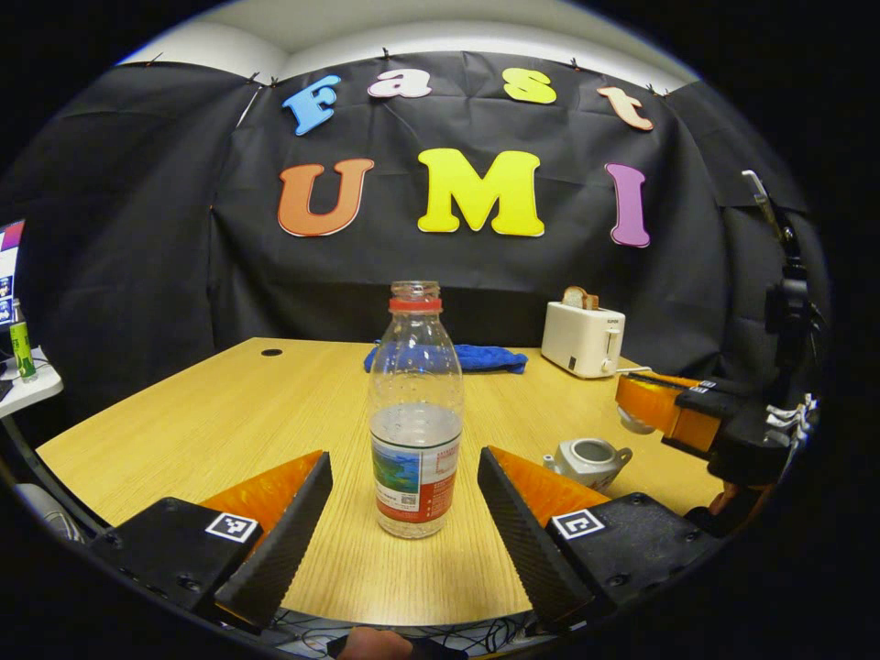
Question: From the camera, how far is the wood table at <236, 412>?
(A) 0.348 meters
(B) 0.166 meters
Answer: A

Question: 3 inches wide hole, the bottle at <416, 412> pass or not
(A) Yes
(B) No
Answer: A

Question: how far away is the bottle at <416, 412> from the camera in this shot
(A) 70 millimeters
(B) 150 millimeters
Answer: B

